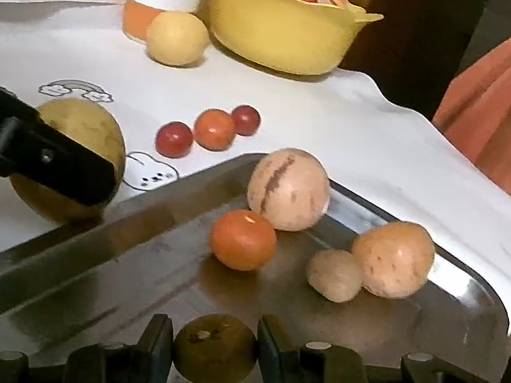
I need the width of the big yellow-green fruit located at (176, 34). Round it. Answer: 6 cm
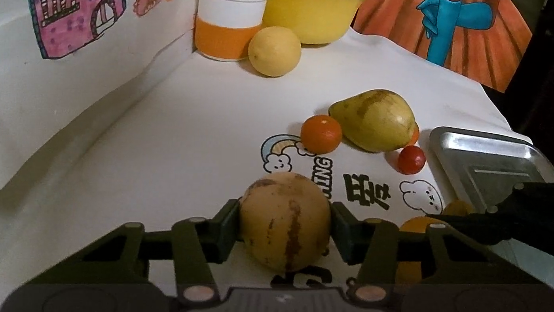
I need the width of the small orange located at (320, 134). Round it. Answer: 3 cm
